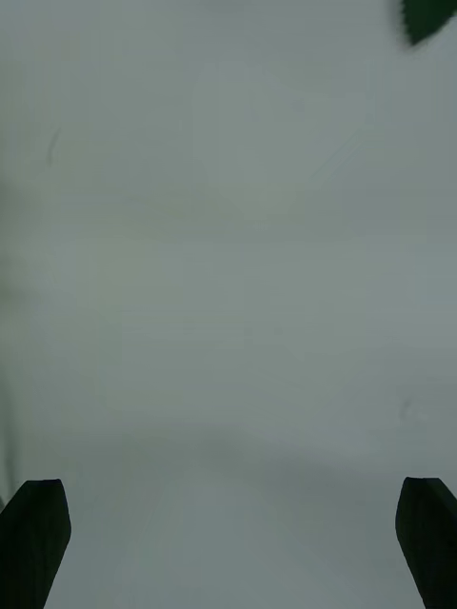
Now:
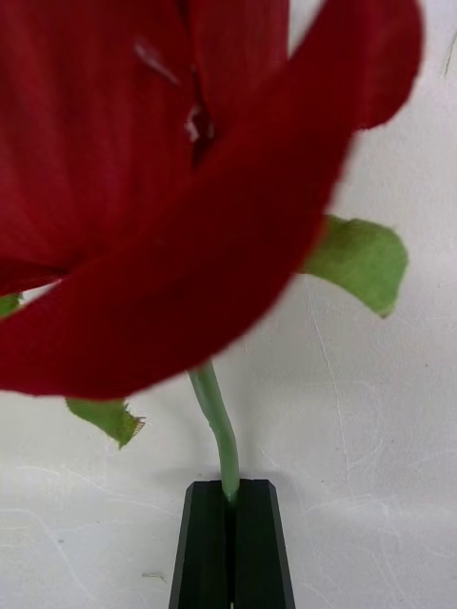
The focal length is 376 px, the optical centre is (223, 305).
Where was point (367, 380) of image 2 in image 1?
[30, 304]
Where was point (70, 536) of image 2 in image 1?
out of view
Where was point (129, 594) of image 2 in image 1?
out of view
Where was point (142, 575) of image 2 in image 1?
out of view
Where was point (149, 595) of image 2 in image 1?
out of view
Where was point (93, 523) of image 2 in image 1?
out of view
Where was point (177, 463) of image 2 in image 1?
out of view
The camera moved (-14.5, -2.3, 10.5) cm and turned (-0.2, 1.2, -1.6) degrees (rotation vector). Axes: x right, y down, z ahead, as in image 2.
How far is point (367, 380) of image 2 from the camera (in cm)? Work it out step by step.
Same point in image 1: (30, 304)
Lens distortion: small
Without the rotation = (30, 304) rotated by (0.2, -1.2, 1.6) degrees = (20, 297)
Shift in x = 20 - 367 = -347 px
Pixels from centre = 20 - 223 = -203 px
Depth = (focal length · move right - pixels from centre · move ahead) / shift = (376 · (-14.5) - (-203) · 10.5) / (-347) = (-5452 - (-2131.5)) / (-347) = -3320.5 / (-347) = 9.6 cm
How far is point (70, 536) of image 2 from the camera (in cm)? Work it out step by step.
Same point in image 1: out of view, so can't triangulate
Depth ≈ 11.0 cm
